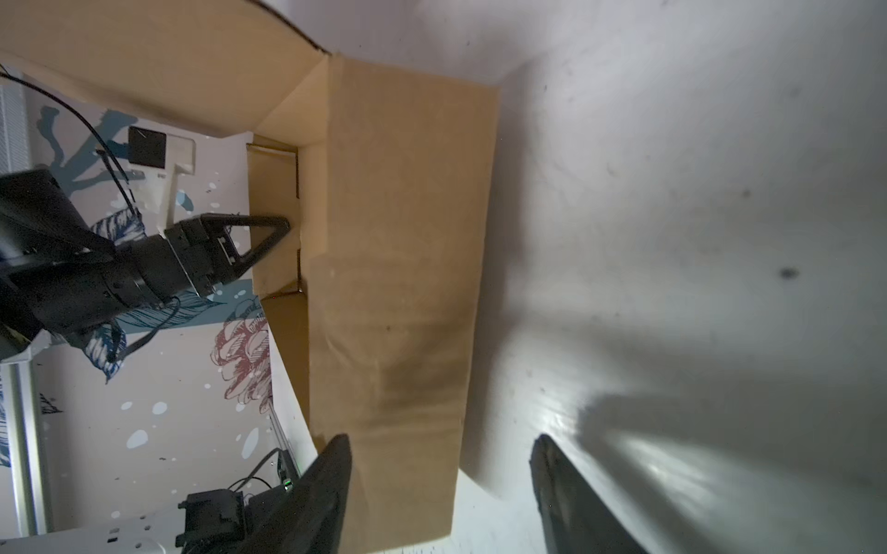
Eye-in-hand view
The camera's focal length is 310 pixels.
- From the fingertips, how far forward (along the gripper axis) is the cardboard at (398,341)?
- 20 millimeters
- The cardboard at (398,341), left or right of the fingertips, and how much?
- 15 millimeters left
- Which vertical way does the arm shift, in its camera's picture, to aim straight at the cardboard at (398,341)?
- Up
